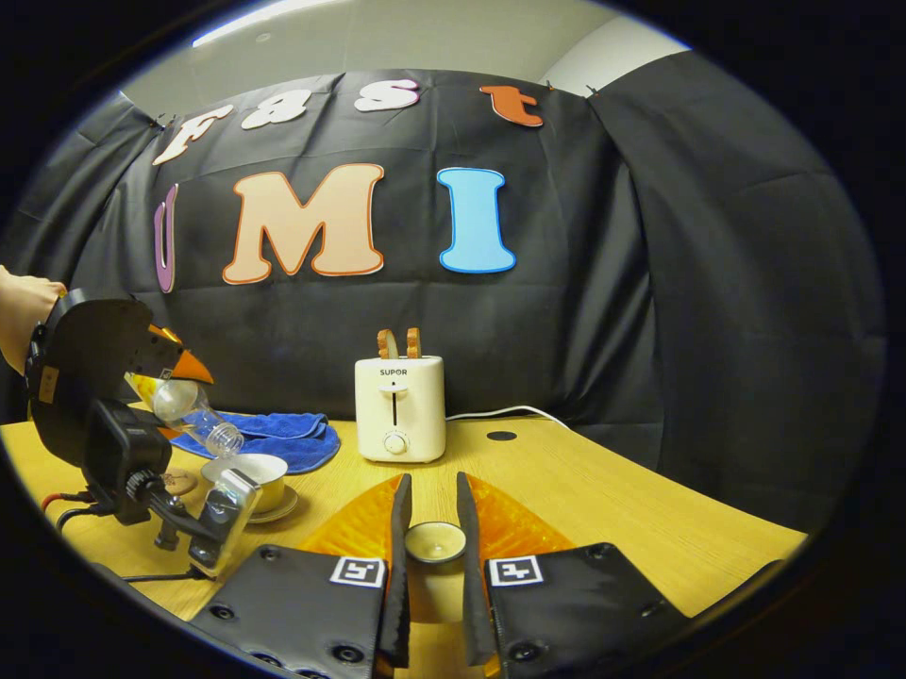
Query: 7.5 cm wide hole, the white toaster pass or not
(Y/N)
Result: N
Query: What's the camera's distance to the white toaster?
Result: Depth: 42.0 cm.
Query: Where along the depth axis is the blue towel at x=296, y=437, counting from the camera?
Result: The camera is 47.2 cm from the blue towel at x=296, y=437.
